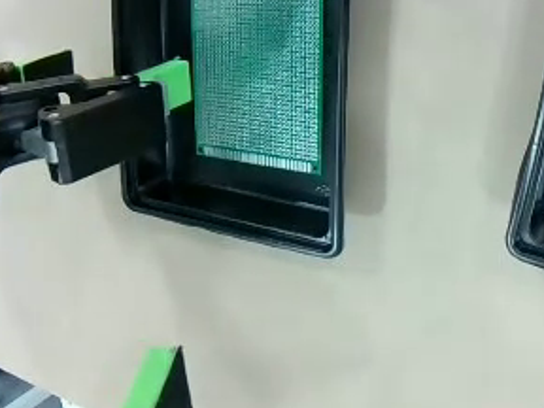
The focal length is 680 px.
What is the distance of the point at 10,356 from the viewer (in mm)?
584

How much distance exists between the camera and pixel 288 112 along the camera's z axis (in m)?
0.346

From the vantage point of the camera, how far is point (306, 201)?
1.169 ft

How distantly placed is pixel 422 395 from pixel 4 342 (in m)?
0.397

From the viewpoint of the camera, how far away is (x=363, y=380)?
1.239 ft

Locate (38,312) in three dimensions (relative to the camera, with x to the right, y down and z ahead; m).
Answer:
(-0.193, 0.089, 0.531)

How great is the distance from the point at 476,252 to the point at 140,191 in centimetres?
19.0

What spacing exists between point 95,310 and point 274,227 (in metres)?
0.207

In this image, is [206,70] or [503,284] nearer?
[503,284]

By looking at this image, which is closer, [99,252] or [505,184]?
[505,184]

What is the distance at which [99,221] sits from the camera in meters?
0.452

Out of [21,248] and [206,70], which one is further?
[21,248]

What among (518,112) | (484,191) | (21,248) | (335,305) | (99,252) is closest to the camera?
(518,112)

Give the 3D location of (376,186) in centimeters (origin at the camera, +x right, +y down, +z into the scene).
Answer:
(5.2, -0.9, 33.4)

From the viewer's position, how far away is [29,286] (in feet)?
1.725

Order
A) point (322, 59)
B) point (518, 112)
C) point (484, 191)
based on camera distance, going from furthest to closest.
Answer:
1. point (322, 59)
2. point (484, 191)
3. point (518, 112)

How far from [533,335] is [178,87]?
0.218 meters

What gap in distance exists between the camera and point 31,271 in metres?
0.517

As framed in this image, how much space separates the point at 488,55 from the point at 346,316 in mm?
163

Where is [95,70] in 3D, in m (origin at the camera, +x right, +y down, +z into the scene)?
(-0.112, -0.082, 0.411)

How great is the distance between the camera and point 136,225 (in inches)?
17.05

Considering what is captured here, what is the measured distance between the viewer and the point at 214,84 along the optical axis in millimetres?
364

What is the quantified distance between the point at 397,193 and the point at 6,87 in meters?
0.194
